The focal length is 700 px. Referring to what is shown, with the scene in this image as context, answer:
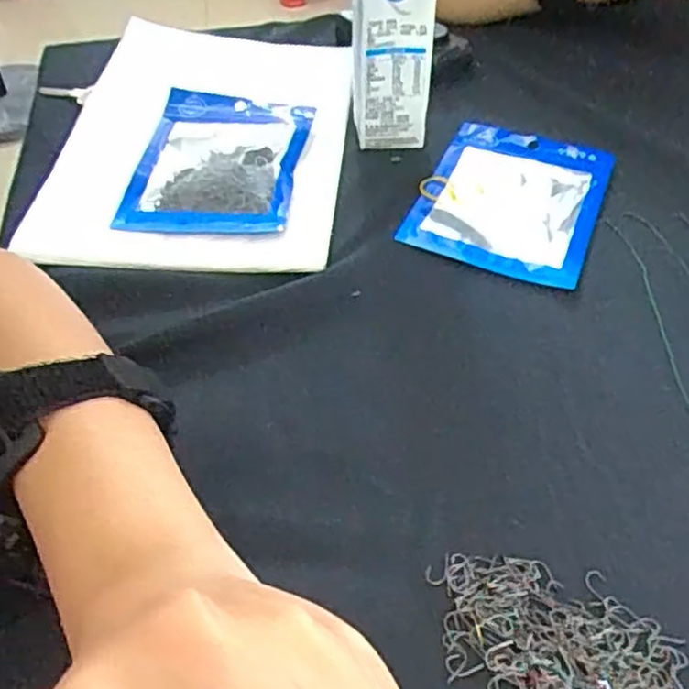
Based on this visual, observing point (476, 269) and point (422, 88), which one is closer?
point (476, 269)

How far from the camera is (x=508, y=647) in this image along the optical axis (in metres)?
0.244

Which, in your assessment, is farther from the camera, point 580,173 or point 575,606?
point 580,173

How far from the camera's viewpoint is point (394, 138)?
1.454 feet

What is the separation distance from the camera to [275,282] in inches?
14.12

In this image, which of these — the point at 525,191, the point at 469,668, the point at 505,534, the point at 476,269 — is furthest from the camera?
the point at 525,191

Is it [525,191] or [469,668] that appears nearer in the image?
[469,668]

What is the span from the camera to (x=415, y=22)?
386 millimetres

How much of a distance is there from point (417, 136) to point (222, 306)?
7.04 inches

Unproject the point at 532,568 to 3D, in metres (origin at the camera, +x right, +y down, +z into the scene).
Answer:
(0.070, 0.084, 0.263)

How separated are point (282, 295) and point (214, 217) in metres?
0.071

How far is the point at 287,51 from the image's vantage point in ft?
1.810

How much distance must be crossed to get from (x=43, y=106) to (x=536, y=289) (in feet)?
1.207

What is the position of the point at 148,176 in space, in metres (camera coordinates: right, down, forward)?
(-0.116, -0.100, 0.419)

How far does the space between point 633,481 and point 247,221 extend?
23.3cm

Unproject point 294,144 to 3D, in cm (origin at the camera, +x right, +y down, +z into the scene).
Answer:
(-3.1, -12.5, 44.0)

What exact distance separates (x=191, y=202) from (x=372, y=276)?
0.117 m

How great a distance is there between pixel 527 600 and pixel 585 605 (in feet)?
0.068

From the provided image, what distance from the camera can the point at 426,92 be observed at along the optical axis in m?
0.428

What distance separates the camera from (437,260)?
14.69 inches

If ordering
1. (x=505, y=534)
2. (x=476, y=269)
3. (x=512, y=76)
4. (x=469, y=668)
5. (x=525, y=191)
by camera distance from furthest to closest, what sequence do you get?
(x=512, y=76), (x=525, y=191), (x=476, y=269), (x=505, y=534), (x=469, y=668)

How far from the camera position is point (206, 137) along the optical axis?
0.444 metres

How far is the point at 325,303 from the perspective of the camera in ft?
1.155
